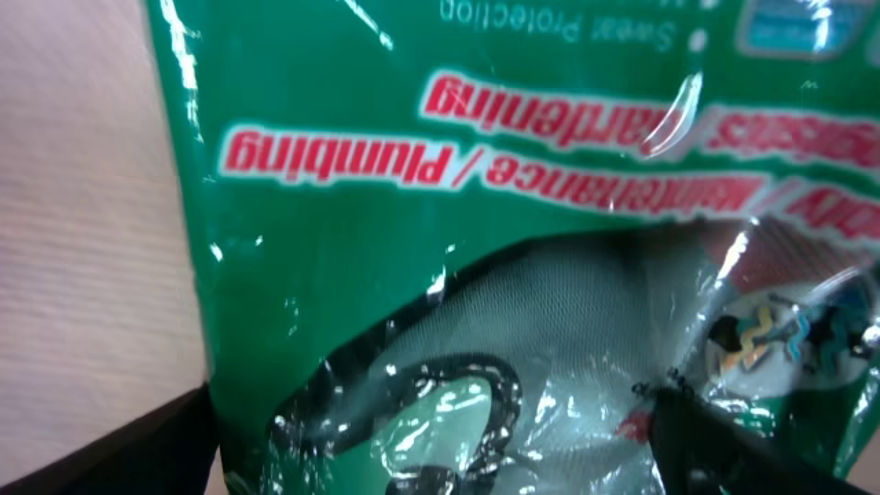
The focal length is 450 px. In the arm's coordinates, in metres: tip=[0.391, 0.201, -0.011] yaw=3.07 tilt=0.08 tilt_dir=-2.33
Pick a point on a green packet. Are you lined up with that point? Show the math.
Green packet: pixel (532, 194)
Where the gripper would land: (434, 409)
Gap right in the picture: about 0.018 m
Gap up in the picture: about 0.047 m
Picture right, in the arm's axes = (cos(yaw), sin(yaw)) = (cos(3.07), sin(3.07)) = (-0.997, 0.072)
Picture up, in the arm's axes = (-sin(yaw), cos(yaw)) = (-0.072, -0.997)
Move = gap right * picture right + gap up * picture up = 0.018 * (-0.997, 0.072) + 0.047 * (-0.072, -0.997) = (-0.021, -0.046) m
Target = tip + move = (0.391, 0.201) + (-0.021, -0.046) = (0.370, 0.155) m
Length of the move = sqrt((-0.021)^2 + (-0.046)^2) = 0.051 m
Lined up (within 0.02 m)? 0.051 >= 0.02, so no
